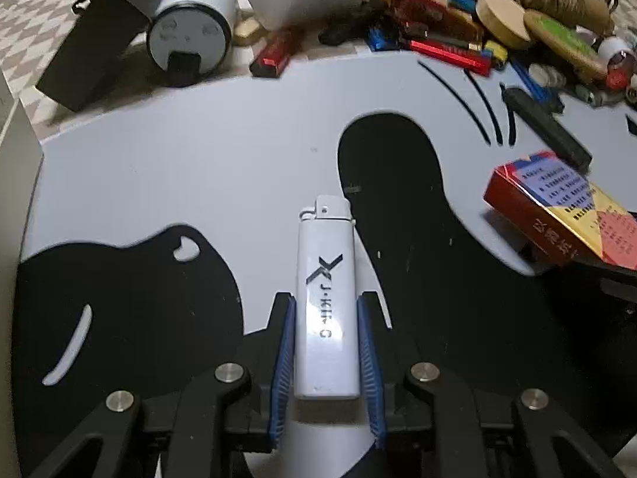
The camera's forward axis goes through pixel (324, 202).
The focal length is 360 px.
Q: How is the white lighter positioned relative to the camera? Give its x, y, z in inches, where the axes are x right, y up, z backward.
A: (0.0, -1.6, -4.4)
